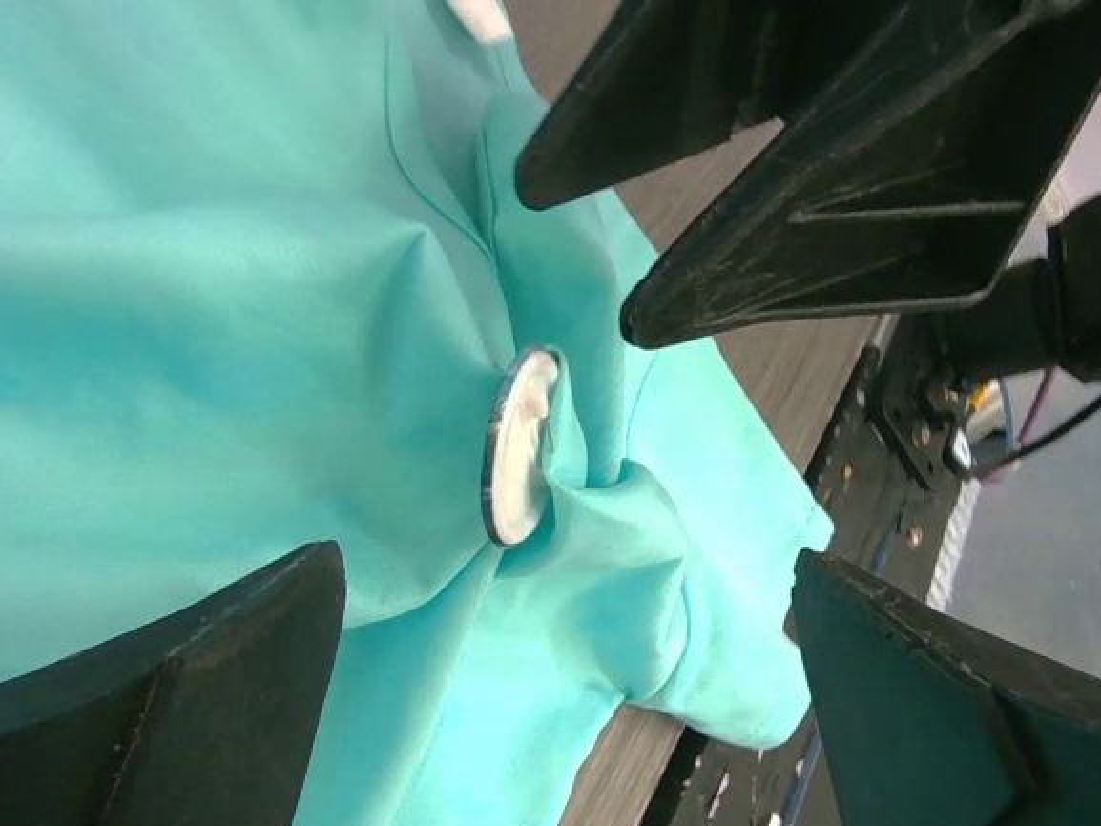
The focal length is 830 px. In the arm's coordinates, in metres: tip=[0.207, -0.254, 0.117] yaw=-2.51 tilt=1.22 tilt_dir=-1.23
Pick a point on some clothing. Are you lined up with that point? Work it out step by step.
Clothing: at (172, 277)
Spot straight below the gripper: (422, 584)
Offset right in the image ≈ -0.059 m
Offset up in the image ≈ 0.058 m
Image right, in the arm's axes = (cos(yaw), sin(yaw)) = (cos(-2.51), sin(-2.51)) = (-0.807, -0.590)
Image up, in the arm's axes = (-sin(yaw), cos(yaw)) = (0.590, -0.807)
Move = offset right × image right + offset up × image up = -0.059 × (-0.807, -0.590) + 0.058 × (0.590, -0.807) = (0.082, -0.012) m
Goal = tip + move = (0.207, -0.254) + (0.082, -0.012) = (0.289, -0.266) m
Distance to move = √(0.082² + (-0.012)²) = 0.083 m
Lined up (within 0.02 m)? 0.083 ≥ 0.02, so no
